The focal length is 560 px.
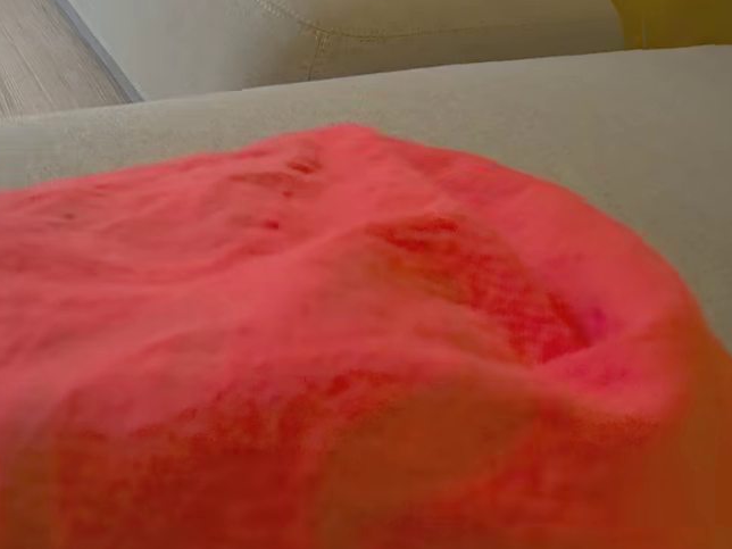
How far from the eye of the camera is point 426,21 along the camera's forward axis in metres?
0.518

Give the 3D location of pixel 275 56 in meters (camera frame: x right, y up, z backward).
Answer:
(-0.078, 0.189, -0.488)

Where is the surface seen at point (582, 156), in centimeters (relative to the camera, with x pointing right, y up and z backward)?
(13.9, 7.5, -36.5)

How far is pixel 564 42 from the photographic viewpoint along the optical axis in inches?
24.47

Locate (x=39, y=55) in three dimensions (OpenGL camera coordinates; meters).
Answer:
(-0.548, 0.368, -0.928)

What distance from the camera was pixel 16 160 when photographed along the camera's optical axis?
0.857 feet

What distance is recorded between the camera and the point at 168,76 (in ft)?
2.080

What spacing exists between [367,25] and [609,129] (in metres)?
0.220

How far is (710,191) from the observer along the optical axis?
1.229ft

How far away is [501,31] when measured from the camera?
0.563 meters

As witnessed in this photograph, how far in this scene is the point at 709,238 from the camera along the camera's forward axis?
33.3cm

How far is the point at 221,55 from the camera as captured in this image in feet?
1.778

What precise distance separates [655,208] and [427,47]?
268 mm

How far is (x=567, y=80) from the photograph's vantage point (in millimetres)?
448
